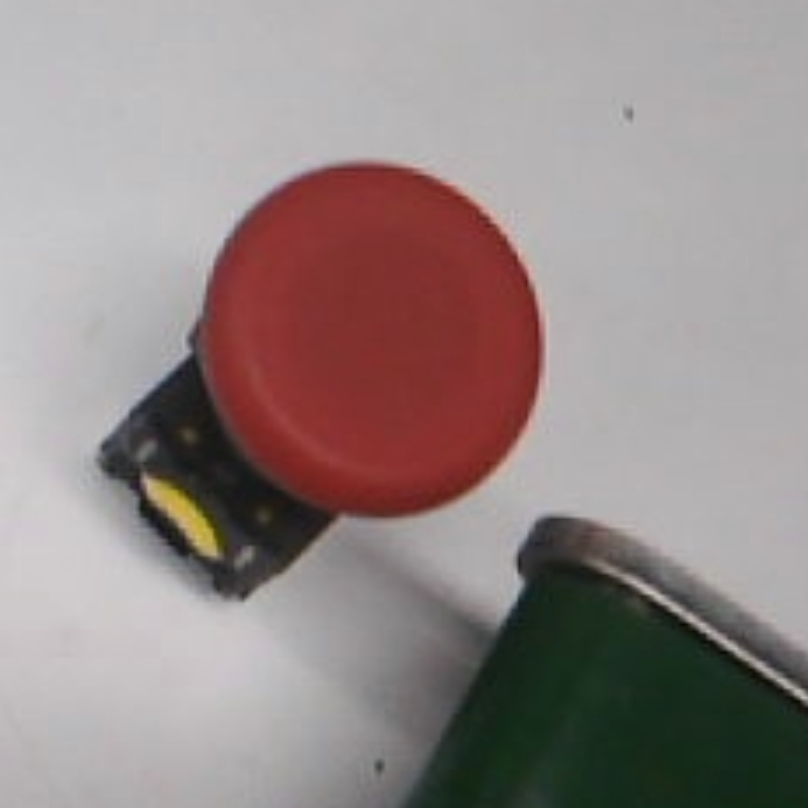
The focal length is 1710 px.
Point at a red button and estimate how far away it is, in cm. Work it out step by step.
Location: (369, 348)
Endpoints: (369, 166), (369, 512)
Span in the image = 512 - 166 = 346 px
Physical span ≈ 3.8 cm
Distance = focal length · physical span / span in the image = 1710 · 3.8 / 346 = 18.8 cm
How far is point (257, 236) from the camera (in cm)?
18.5
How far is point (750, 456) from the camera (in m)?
0.278
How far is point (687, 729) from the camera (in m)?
0.196
